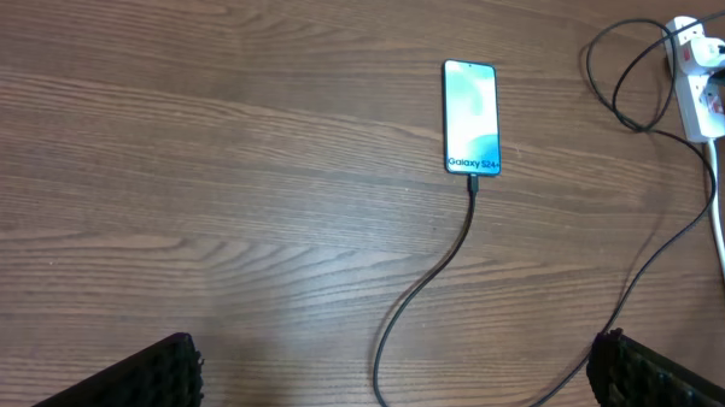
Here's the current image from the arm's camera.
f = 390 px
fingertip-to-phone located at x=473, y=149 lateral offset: right by 11.1 centimetres
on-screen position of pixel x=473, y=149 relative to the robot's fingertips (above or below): above
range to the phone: 50.6 centimetres
